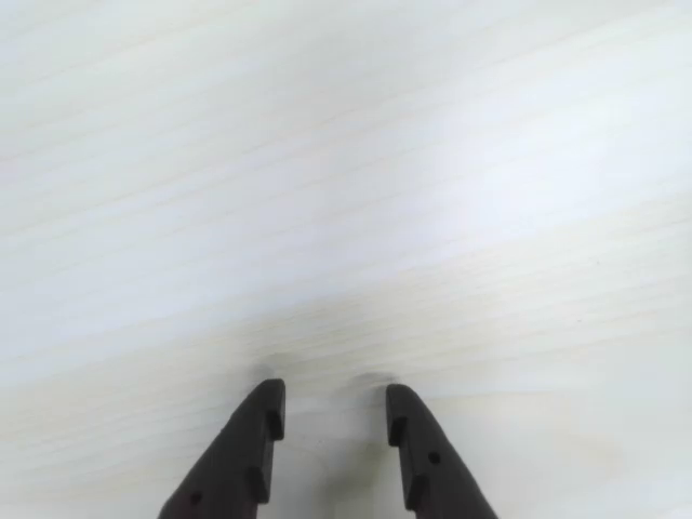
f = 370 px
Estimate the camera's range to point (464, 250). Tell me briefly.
About 12.7 cm from the camera.
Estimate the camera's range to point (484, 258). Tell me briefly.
About 12.6 cm from the camera.
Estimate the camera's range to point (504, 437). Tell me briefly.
About 12.6 cm from the camera.
